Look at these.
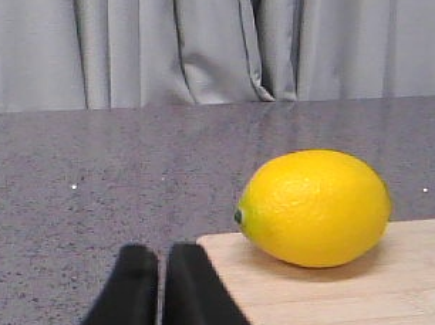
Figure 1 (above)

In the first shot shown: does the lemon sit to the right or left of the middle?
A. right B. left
A
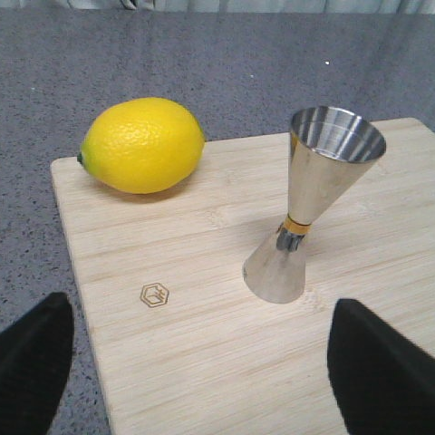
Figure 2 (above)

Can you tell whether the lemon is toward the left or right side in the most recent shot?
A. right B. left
B
